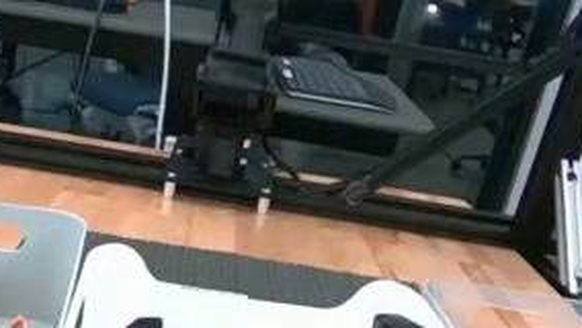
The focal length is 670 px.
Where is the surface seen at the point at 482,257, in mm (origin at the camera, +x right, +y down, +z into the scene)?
(229, 115, 841)

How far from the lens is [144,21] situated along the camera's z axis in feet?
3.847

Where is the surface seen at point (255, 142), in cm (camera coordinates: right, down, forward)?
(-4.6, -2.5, 81.7)

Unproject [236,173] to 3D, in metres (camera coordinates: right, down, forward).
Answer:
(-0.068, 0.012, 0.802)

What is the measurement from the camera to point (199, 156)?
0.780m

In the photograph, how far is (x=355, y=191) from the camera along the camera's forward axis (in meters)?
0.874

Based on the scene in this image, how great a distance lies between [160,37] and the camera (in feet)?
3.613

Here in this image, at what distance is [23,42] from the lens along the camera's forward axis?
1.092 m

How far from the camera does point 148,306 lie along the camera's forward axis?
39.7cm

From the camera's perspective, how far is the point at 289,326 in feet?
1.427

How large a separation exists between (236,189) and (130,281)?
0.406 meters

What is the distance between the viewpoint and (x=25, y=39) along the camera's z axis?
1.090 metres

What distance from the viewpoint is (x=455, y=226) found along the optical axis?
0.875 meters
